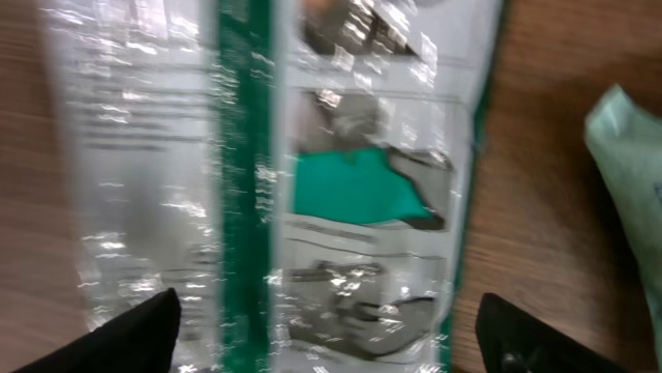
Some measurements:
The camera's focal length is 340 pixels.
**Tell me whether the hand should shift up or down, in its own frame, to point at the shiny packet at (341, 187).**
up

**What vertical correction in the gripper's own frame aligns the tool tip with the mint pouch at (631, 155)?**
up 1.7 in

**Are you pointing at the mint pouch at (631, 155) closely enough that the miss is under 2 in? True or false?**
false

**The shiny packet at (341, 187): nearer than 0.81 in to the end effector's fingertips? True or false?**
false

